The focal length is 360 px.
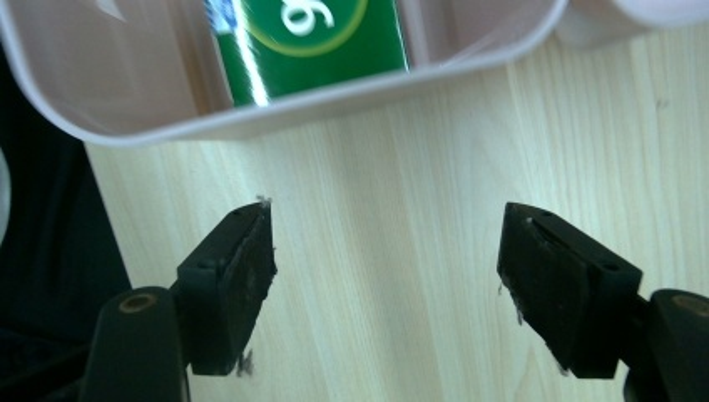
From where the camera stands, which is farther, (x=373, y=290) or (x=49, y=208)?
(x=49, y=208)

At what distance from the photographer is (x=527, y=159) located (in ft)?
0.797

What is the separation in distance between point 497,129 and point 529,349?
6.37 inches

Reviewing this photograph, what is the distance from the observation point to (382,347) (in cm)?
25.9

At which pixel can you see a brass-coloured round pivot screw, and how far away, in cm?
(137, 302), 6.4 cm

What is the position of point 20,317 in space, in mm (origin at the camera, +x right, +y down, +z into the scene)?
(-257, 90, 279)

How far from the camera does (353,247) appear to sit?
0.808 feet

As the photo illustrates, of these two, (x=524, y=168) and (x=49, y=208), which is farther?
(x=49, y=208)

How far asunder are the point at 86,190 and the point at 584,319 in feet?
1.101

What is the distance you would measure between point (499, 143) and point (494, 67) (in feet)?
0.158

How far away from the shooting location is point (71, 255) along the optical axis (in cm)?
28.3

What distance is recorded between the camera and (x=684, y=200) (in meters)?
0.253

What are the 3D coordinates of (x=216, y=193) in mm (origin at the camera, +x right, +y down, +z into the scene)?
(-89, -5, 236)

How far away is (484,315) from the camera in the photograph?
0.260 metres

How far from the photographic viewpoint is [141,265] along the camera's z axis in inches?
9.48

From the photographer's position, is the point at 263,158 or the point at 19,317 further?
the point at 19,317

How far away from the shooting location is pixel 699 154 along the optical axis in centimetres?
24.8

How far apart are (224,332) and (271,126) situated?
0.585ft
